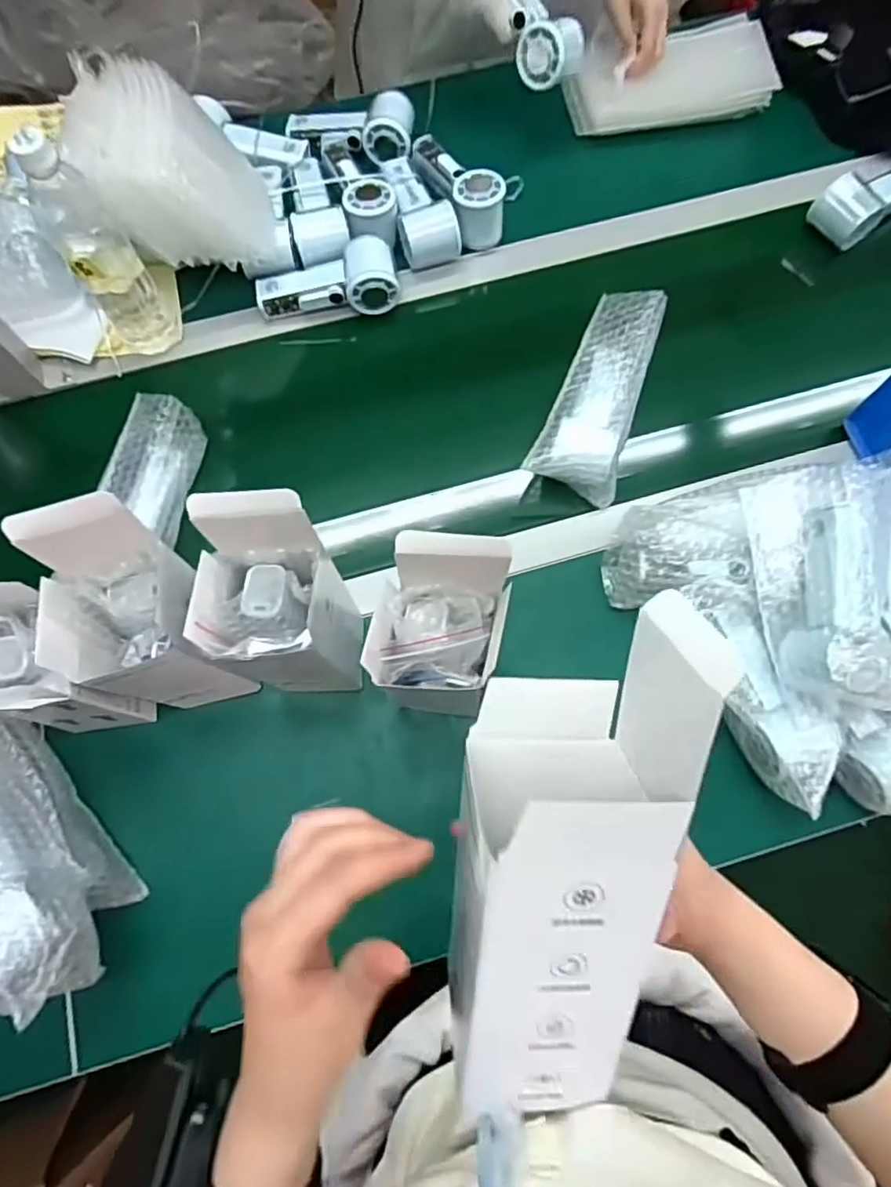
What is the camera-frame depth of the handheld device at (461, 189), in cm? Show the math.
Opposite edges: (427, 134), (494, 248)
True size across the view ≈ 15.1 cm
Apparent size = √((494 − 427)² + (248 − 134)²) = 132 px
Focal length ≈ 620 px
Distance = focal length × true size ÷ apparent size = 620 × 15.1 ÷ 132 = 70.9 cm
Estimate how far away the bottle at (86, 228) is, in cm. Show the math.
Opposite edges: (33, 126), (162, 352)
True size across the view ≈ 24.9 cm
Apparent size = √((162 − 33)² + (352 − 126)²) = 260 px
Distance = focal length × true size ÷ apparent size = 620 × 24.9 ÷ 260 = 59.4 cm
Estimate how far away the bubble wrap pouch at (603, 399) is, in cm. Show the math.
Opposite edges: (659, 290), (567, 487)
True size across the view ≈ 21.5 cm
Apparent size = √((659 − 567)² + (487 − 290)²) = 217 px
Distance = focal length × true size ÷ apparent size = 620 × 21.5 ÷ 217 = 61.4 cm
